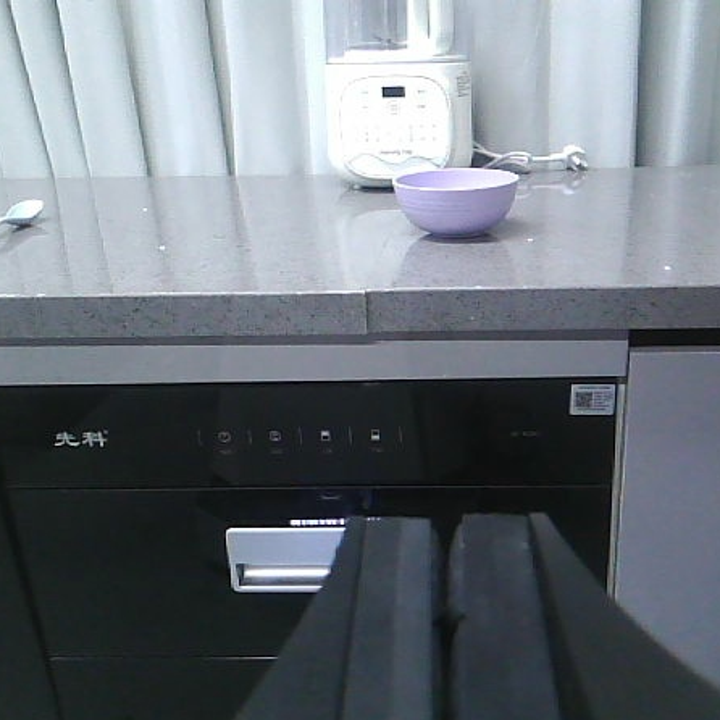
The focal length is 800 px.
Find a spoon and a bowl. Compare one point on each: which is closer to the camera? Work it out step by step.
Spoon: at (23, 210), depth ≈ 95.7 cm
Bowl: at (454, 202), depth ≈ 79.7 cm
Comparison: 79.7 < 95.7
Closer to the camera: bowl
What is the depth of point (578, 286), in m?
0.67
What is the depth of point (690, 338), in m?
0.70
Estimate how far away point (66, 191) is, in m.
1.18
